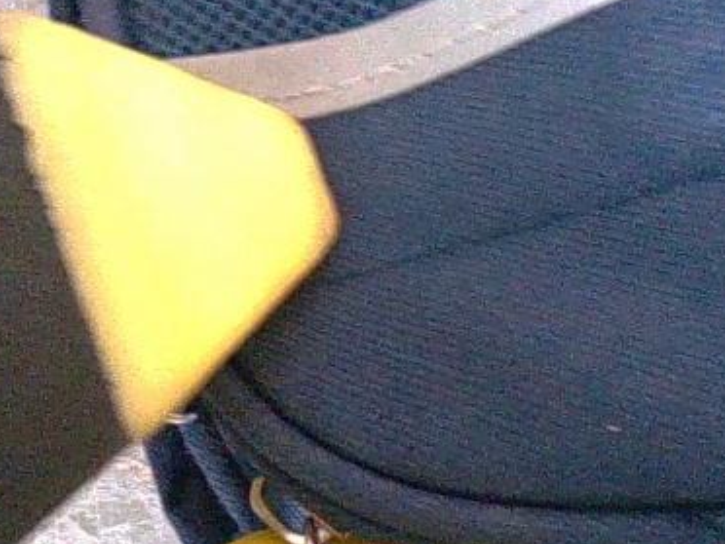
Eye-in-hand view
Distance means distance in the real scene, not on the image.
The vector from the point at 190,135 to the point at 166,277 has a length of 1.6 cm.
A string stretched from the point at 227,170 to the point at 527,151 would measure 3.6 cm.
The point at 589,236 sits 9.1 cm from the camera.
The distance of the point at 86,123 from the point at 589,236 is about 5.7 cm.
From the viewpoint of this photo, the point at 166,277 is 6.8 cm away.
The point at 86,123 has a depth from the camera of 6.4 cm.
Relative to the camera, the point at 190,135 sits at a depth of 7.5 cm.
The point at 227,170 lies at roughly 8.0 cm from the camera.
